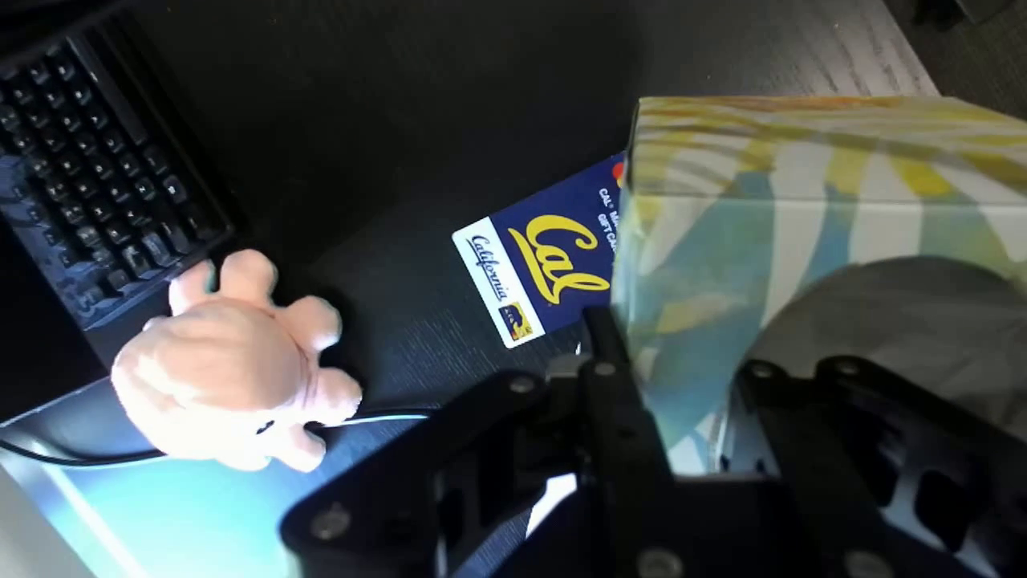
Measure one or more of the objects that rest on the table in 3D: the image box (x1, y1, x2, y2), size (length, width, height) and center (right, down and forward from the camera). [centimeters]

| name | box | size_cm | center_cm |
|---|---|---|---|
| pink plush toy | [112, 250, 361, 471] | [17.1, 11.2, 10.3] | [-18.4, 5.8, 42.0] |

